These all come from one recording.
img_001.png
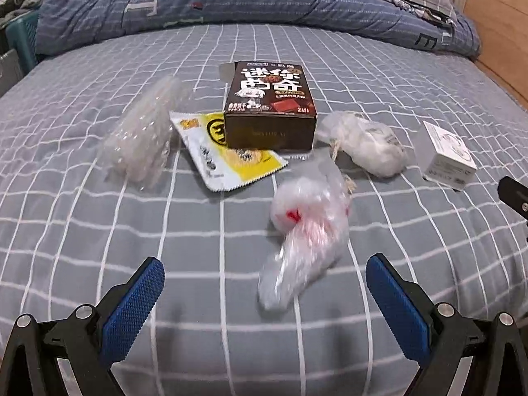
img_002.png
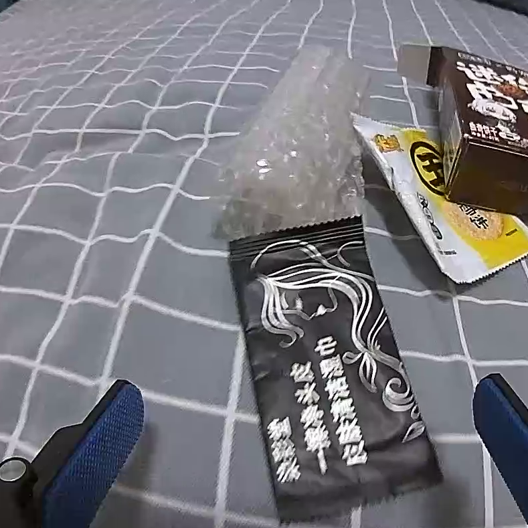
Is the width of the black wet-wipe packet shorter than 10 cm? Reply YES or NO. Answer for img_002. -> YES.
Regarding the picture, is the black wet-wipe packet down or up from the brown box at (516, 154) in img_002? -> Down.
